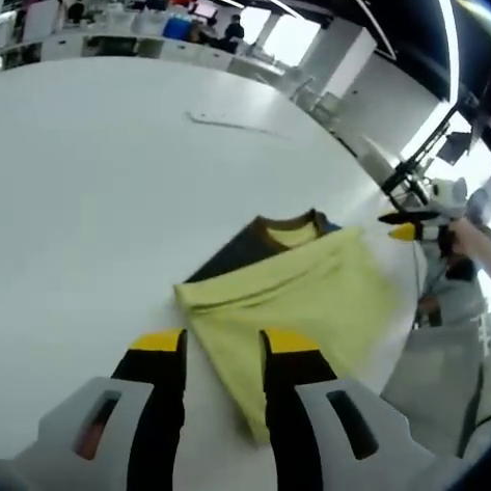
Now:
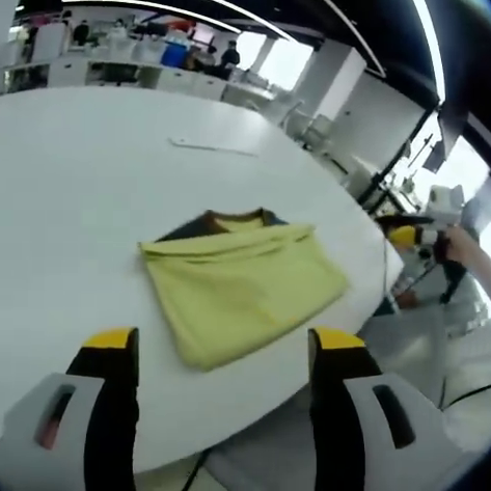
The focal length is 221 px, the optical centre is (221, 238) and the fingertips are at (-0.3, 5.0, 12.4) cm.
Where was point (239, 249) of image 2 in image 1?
[299, 276]
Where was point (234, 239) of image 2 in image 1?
[293, 260]
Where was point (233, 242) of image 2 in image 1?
[292, 265]
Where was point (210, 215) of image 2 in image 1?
[260, 222]
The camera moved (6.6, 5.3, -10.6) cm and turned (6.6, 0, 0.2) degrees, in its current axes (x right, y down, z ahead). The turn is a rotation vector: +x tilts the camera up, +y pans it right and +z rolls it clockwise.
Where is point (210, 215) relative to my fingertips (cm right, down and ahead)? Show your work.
Same point in image 1: (260, 222)
Lens distortion: small
Without the rotation = (260, 222) rotated by (-6.6, 0, -0.2) degrees = (260, 247)
Disparity in x = 260 - 210 = 50 px
Pixels from centre = 260 - 221 = 39 px
Depth = (focal length * move right - pixels from centre * move ahead) / disparity = (221 * 6.6 - 39 * (-10.6)) / 50 = (1458.6 - (-413.4)) / 50 = 1872 / 50 = 37.4 cm
Right of the camera = (x - centre x) * depth / focal length = (210 - 221) * 37.4 / 221 = -1.9 cm
Down from the camera = (y - centre y) * depth / focal length = (215 - 238) * 37.4 / 221 = -3.9 cm
Offset = (right, down, depth) - fingertips = (-1.9, -3.9, 37.4) - (-0.3, 5.0, 12.4) = (-1.6, -8.9, 25.0) cm
Between the fingers? no
